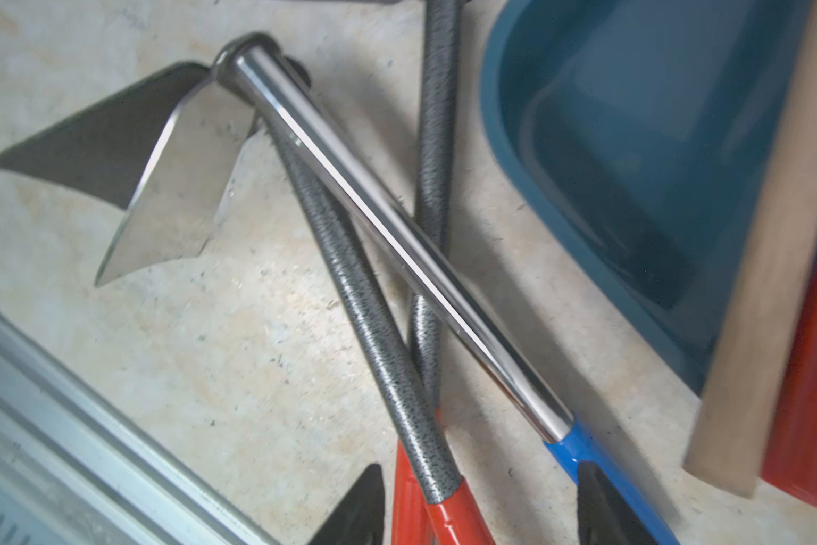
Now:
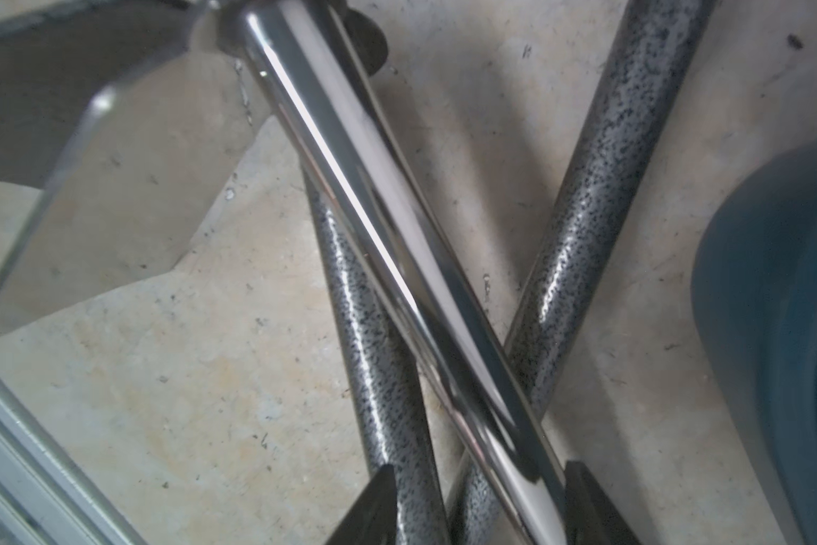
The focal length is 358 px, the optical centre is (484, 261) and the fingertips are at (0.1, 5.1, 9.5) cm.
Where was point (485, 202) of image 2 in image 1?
[389, 152]
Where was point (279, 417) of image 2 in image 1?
[287, 339]
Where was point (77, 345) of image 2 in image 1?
[138, 331]
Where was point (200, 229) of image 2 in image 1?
[215, 220]
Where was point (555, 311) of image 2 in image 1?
[434, 205]
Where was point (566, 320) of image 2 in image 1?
[440, 207]
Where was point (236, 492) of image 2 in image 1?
[266, 410]
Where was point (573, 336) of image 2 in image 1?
[447, 215]
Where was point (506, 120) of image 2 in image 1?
[388, 103]
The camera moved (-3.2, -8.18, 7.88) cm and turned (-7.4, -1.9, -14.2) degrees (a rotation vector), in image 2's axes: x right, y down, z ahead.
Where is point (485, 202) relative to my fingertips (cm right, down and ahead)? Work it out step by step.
Match in image 1: (389, 152)
Lens distortion: small
With the camera's turn undone = (389, 152) rotated by (7.4, 1.9, 14.2) degrees = (434, 81)
Shift in y = 81 − 202 = -121 px
Pixels from centre = 81 − 261 = -180 px
Depth = (focal length × move down − pixels from centre × move ahead) ÷ shift = (358 × (-8.18) − (-180) × 7.88) ÷ (-121) = (-2928.44 − (-1418.4)) ÷ (-121) = -1510.04 ÷ (-121) = 12.5 cm
Right of the camera ≈ 0.0 cm
Down from the camera ≈ -1.9 cm
Offset = (right, down, depth) − fingertips = (0.0, -1.9, 12.5) − (0.1, 5.1, 9.5) = (-0.1, -7.0, 3.0) cm
Between the fingers? no
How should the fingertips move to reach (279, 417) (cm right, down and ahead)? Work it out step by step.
Match in image 1: (287, 339)
Lens distortion: small
With the camera's turn undone = (287, 339) rotated by (7.4, 1.9, 14.2) degrees = (297, 244)
Shift in y = 244 − 417 = -173 px
Pixels from centre = 244 − 261 = -17 px
Depth = (focal length × move down − pixels from centre × move ahead) ÷ shift = (358 × (-8.18) − (-17) × 7.88) ÷ (-173) = (-2928.44 − (-133.96)) ÷ (-173) = -2794.48 ÷ (-173) = 16.2 cm
Right of the camera ≈ -9.3 cm
Down from the camera ≈ 6.6 cm
Offset = (right, down, depth) − fingertips = (-9.3, 6.6, 16.2) − (0.1, 5.1, 9.5) = (-9.4, 1.5, 6.7) cm
Between the fingers? no
